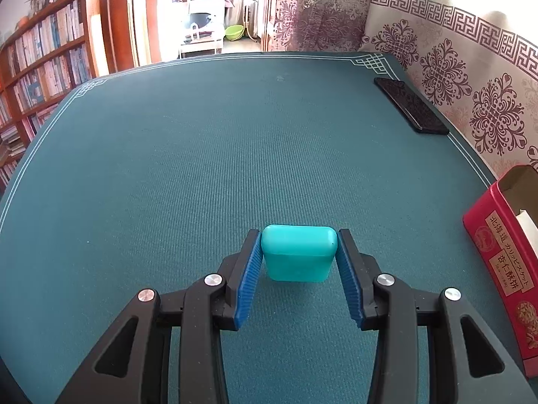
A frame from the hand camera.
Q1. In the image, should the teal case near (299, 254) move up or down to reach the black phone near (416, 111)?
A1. up

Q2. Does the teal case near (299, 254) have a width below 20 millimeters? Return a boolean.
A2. false

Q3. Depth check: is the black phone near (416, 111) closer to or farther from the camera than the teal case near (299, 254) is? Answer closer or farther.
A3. farther

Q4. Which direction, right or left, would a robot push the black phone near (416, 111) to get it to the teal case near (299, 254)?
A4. left

